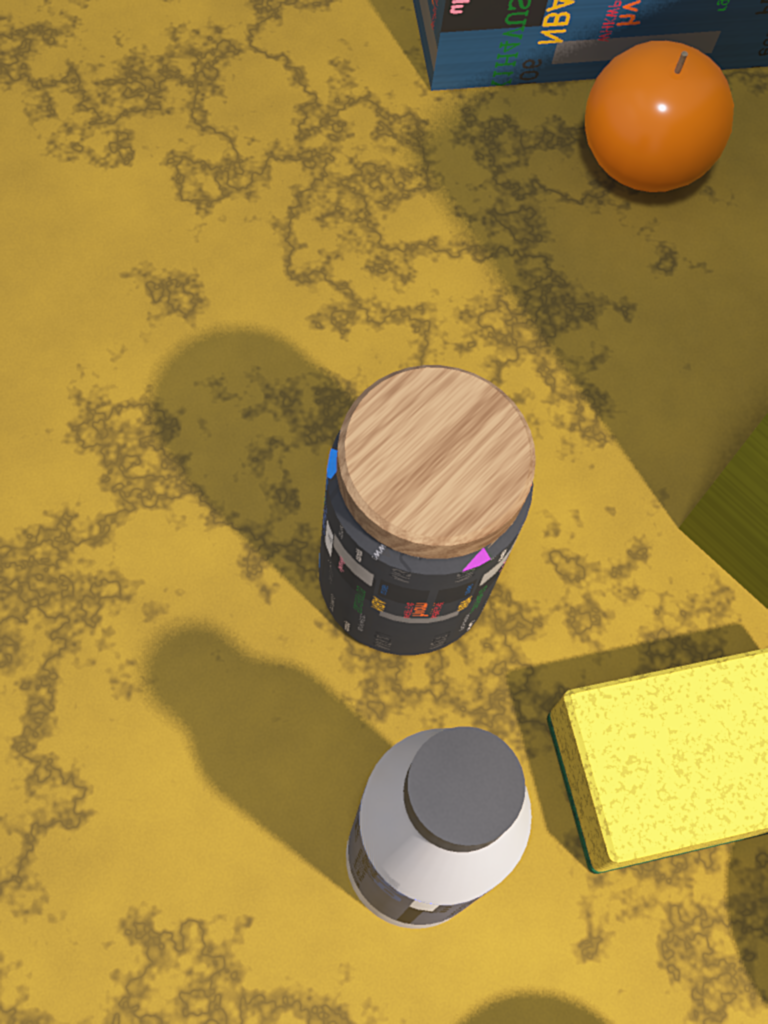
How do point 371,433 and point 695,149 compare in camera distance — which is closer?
point 371,433

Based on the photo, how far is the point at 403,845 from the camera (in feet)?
1.156

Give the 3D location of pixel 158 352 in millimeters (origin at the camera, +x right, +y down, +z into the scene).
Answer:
(-90, -63, 525)

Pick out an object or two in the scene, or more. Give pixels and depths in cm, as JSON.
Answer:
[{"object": "bottle", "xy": [438, 825], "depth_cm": 32.9}]

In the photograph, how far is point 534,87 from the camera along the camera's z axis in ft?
1.931

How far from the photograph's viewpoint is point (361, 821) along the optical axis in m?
0.375

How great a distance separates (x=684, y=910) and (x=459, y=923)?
0.259 ft

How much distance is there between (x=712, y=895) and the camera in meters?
0.461

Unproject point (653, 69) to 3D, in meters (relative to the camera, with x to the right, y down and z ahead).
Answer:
(0.108, -0.177, 0.527)

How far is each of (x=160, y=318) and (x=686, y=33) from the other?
0.260 m

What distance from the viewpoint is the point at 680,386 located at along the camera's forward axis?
537mm

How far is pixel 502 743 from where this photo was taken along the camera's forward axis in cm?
33.8

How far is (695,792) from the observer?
0.439 meters

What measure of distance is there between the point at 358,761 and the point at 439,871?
4.72 inches

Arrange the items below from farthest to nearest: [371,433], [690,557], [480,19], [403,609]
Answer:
[480,19] → [690,557] → [403,609] → [371,433]

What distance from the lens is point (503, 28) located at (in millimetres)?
553

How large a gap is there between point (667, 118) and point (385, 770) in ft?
0.981

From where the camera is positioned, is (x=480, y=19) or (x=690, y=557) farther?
(x=480, y=19)
